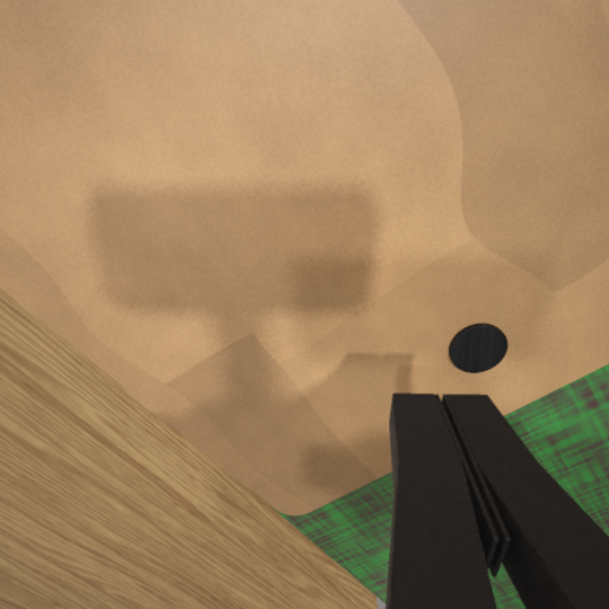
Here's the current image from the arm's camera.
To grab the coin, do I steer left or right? Hmm, right.
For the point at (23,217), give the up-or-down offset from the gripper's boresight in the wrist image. Target offset 3.4cm up.
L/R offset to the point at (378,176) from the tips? 1.1cm to the left, approximately.
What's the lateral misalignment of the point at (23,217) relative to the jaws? Roughly 11.2cm to the left for the point at (23,217).
